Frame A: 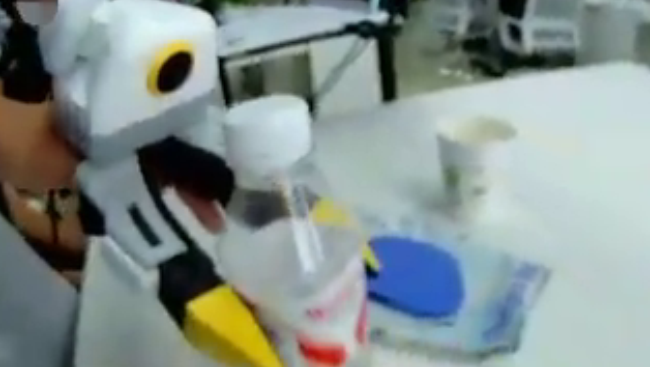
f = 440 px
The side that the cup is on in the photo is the right.
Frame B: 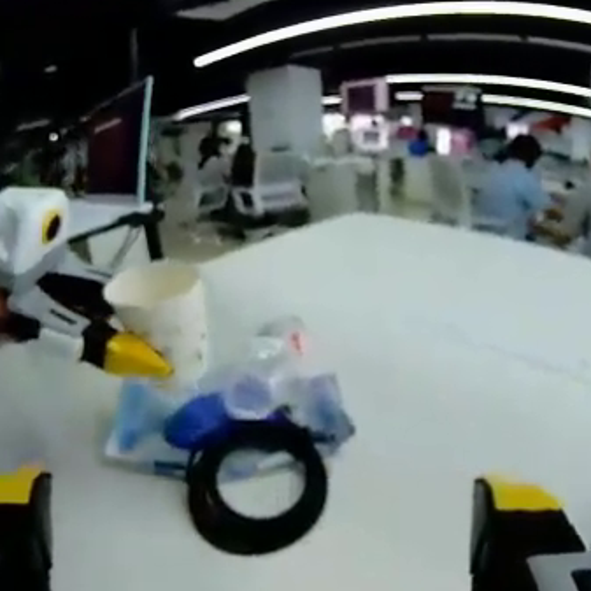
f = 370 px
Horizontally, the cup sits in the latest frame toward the left.
